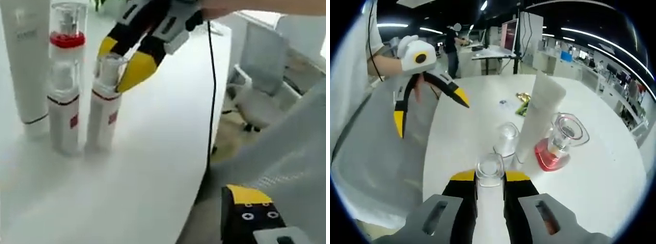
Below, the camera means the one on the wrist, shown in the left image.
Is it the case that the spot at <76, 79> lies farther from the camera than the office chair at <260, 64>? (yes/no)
no

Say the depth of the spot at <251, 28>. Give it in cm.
130.0 centimetres

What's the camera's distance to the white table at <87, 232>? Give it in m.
0.171 metres

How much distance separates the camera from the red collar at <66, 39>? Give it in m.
0.196 metres

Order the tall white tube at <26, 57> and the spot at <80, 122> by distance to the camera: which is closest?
the tall white tube at <26, 57>

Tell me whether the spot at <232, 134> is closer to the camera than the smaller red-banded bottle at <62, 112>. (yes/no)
no

